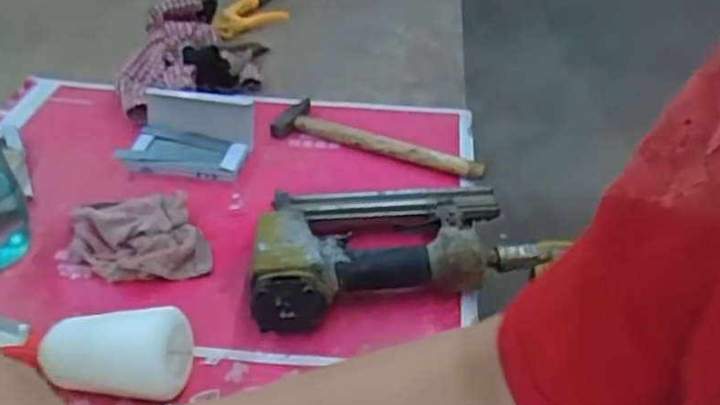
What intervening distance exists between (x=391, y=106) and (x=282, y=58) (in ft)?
0.654

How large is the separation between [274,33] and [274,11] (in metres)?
0.073

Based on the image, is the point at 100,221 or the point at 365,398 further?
the point at 100,221

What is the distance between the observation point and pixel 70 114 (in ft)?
2.861

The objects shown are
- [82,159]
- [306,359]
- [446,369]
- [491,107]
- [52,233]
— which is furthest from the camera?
[491,107]

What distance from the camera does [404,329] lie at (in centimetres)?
58.8

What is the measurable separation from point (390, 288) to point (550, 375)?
0.313 metres

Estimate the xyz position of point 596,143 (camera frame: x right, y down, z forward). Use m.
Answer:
(0.726, -0.181, 2.211)

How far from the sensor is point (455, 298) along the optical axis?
23.93 inches

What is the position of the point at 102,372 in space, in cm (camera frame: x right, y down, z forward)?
(-18.2, 12.1, 51.0)

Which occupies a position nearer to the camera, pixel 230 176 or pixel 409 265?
pixel 409 265

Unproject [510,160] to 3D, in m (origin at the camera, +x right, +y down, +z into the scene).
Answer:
(0.425, -0.118, 2.039)

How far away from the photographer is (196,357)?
1.853ft

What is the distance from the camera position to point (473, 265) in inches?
23.26

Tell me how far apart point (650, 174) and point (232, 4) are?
95.6 cm

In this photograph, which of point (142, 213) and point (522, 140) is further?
point (522, 140)

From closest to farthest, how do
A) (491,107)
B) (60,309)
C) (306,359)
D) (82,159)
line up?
(306,359)
(60,309)
(82,159)
(491,107)

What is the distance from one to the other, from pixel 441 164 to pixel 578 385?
1.606ft

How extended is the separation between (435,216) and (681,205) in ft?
1.391

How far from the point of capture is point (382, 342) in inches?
22.71

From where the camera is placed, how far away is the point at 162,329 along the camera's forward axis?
0.519 meters

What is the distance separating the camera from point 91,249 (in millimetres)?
653

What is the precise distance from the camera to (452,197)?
689mm
